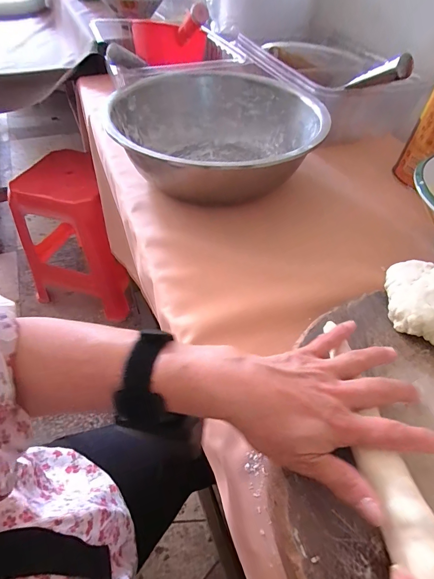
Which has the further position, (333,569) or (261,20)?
(261,20)

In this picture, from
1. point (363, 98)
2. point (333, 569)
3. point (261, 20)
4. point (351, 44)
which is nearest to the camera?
point (333, 569)

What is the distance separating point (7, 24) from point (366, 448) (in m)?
1.83

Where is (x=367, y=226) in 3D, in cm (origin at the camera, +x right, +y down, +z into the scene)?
(23.6, -9.9, 51.1)

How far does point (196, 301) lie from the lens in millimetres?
384

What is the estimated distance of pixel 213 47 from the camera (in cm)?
81.4

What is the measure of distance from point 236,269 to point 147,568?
779 mm

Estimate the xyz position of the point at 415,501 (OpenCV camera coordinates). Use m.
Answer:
(0.126, 0.134, 0.206)

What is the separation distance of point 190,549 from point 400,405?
2.543 feet

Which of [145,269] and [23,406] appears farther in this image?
[145,269]

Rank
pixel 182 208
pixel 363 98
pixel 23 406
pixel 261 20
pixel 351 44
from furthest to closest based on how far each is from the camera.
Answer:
1. pixel 261 20
2. pixel 351 44
3. pixel 363 98
4. pixel 182 208
5. pixel 23 406

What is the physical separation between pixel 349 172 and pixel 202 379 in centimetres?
64.0

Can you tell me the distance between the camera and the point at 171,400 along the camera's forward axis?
0.732ft

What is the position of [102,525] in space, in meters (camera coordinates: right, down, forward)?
(-0.109, 0.226, 0.311)

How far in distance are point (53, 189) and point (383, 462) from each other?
995 mm

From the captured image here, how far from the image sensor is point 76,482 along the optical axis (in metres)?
0.39

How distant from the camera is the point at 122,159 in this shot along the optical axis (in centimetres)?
58.0

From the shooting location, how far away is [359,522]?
0.716 ft

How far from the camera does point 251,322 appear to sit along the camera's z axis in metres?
0.37

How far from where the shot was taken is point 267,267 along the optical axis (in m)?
0.42

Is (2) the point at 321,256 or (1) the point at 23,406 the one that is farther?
(2) the point at 321,256

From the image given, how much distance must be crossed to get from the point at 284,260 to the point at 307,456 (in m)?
0.26

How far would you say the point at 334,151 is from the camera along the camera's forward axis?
65.6 centimetres
